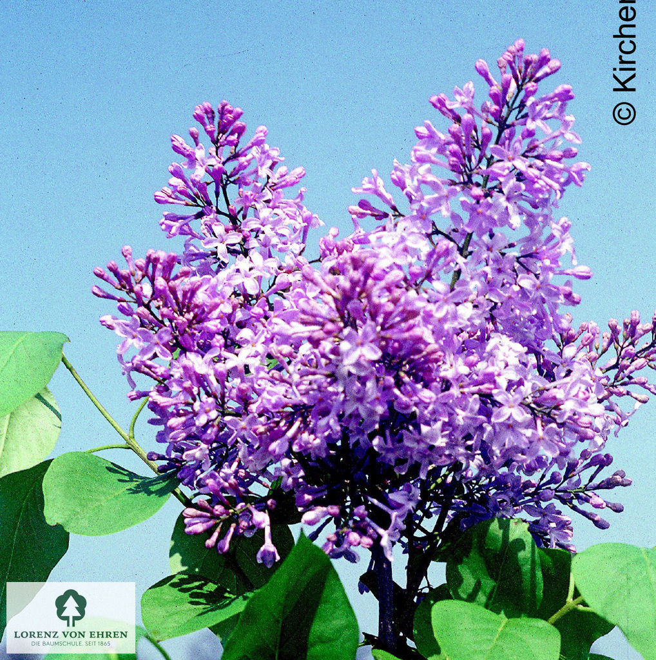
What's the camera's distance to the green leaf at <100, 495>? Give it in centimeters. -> 51.2 centimeters
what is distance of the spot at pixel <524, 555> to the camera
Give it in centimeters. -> 50.6 centimeters
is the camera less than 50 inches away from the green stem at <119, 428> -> yes
